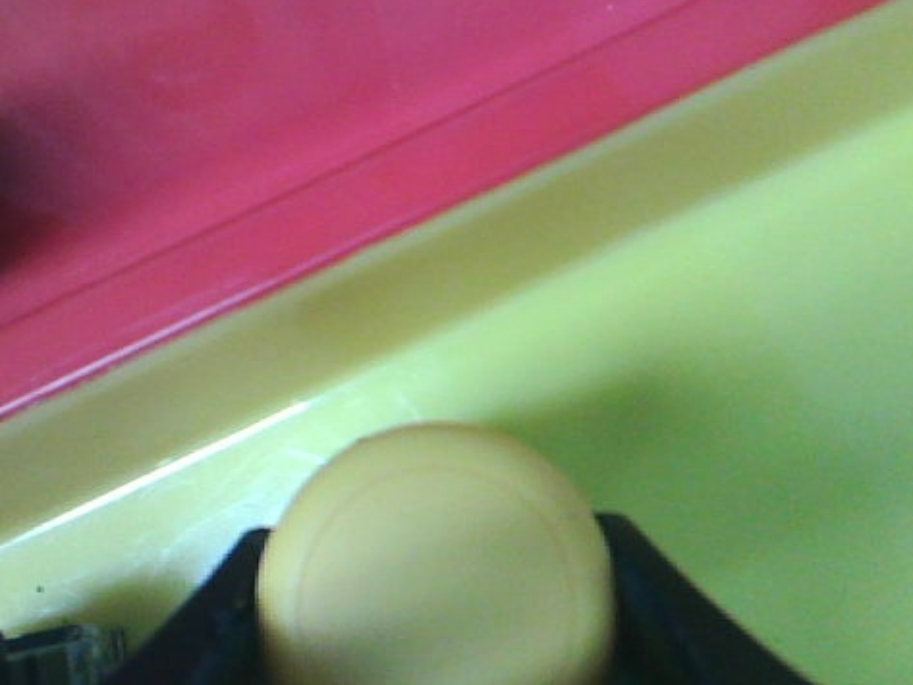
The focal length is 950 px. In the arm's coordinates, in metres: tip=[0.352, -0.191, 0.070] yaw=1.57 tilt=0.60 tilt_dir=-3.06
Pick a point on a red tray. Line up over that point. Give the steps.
Red tray: pixel (300, 33)
Going straight down, the gripper lands at: (450, 599)
Gap right in the picture: about -0.030 m
Gap up in the picture: about 0.108 m
Picture right, in the arm's axes = (cos(yaw), sin(yaw)) = (cos(1.57), sin(1.57)) = (0.001, 1.000)
Picture up, in the arm's axes = (-sin(yaw), cos(yaw)) = (-1.000, 0.001)
Move = gap right * picture right + gap up * picture up = -0.030 * (0.001, 1.000) + 0.108 * (-1.000, 0.001) = (-0.108, -0.030) m
Goal = tip + move = (0.352, -0.191) + (-0.108, -0.030) = (0.244, -0.221) m
Distance to move = sqrt((-0.108)^2 + (-0.030)^2) = 0.112 m
Lined up already (within 0.02 m)? 0.112 >= 0.02, so no
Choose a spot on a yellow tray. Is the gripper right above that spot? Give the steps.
Yellow tray: pixel (780, 284)
Going straight down, the gripper lands at: (450, 599)
Gap right in the picture: about 0.060 m
Gap up in the picture: about 0.054 m
Picture right, in the arm's axes = (cos(yaw), sin(yaw)) = (cos(1.57), sin(1.57)) = (0.001, 1.000)
Picture up, in the arm's axes = (-sin(yaw), cos(yaw)) = (-1.000, 0.001)
Move = gap right * picture right + gap up * picture up = 0.060 * (0.001, 1.000) + 0.054 * (-1.000, 0.001) = (-0.054, 0.060) m
Goal = tip + move = (0.352, -0.191) + (-0.054, 0.060) = (0.298, -0.131) m
Distance to move = sqrt((-0.054)^2 + 0.060^2) = 0.081 m
Lined up (within 0.02 m)? 0.081 >= 0.02, so no
